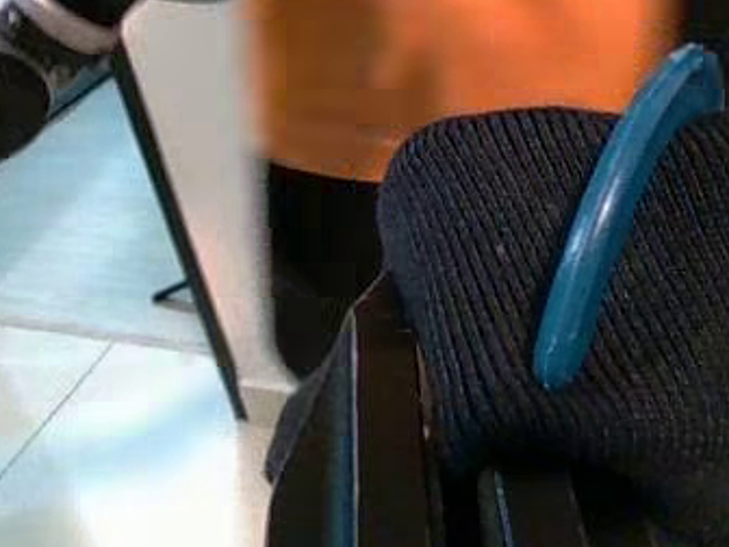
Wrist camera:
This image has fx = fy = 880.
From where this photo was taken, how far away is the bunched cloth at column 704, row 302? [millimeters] 72 millimeters
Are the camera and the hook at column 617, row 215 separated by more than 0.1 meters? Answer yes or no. no
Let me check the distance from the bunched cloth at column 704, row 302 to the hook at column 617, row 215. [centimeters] 1.0 centimeters
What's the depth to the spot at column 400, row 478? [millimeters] 68 millimeters
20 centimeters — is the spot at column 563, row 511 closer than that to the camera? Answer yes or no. yes
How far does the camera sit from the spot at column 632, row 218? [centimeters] 7.4 centimeters
